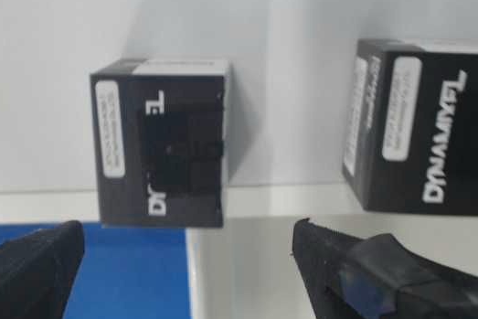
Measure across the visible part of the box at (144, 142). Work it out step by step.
Physical size ≈ 4.7 cm
Edges: (95, 142), (224, 144)
Size in pixels = √((224 − 95)² + (144 − 142)²) = 129 px
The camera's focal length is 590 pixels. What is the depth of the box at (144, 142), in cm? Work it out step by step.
Distance from the camera = focal length × physical size / size in pixels = 590 × 4.7 / 129 = 21.5 cm
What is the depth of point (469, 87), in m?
0.197
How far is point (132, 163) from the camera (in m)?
0.218
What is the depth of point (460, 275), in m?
0.107
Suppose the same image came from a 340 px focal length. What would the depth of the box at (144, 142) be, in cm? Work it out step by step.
Distance from the camera = focal length × physical size / size in pixels = 340 × 4.7 / 129 = 12.4 cm
